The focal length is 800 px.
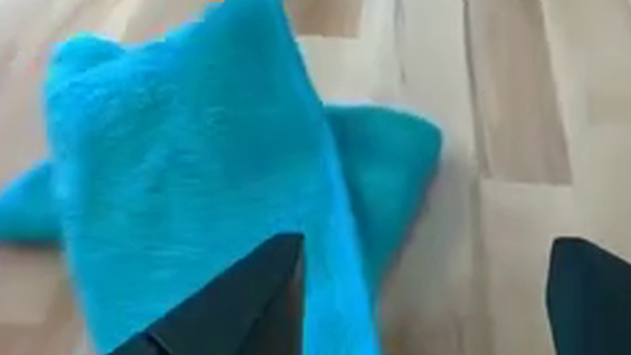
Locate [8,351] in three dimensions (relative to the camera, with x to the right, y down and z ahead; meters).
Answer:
(-0.097, 0.055, 0.264)

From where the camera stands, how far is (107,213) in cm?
21.7

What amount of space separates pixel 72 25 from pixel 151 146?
0.727 feet

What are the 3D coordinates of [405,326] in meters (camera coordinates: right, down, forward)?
(0.031, 0.050, 0.269)

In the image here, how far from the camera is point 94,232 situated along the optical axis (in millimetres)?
216

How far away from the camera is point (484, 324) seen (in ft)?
0.881

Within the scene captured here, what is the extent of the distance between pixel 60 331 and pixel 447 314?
12.8cm

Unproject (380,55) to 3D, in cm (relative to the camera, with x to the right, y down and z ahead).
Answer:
(3.3, -6.0, 39.1)

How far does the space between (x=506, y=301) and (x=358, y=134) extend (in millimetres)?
89

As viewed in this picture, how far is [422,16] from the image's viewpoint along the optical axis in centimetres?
41.9

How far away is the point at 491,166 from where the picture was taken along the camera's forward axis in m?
0.330

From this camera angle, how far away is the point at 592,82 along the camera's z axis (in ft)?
1.228

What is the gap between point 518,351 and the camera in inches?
10.26

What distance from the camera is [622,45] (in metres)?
0.398

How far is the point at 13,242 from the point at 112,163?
102mm

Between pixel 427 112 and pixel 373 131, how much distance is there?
0.045m

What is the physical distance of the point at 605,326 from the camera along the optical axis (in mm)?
85

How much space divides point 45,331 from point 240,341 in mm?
215
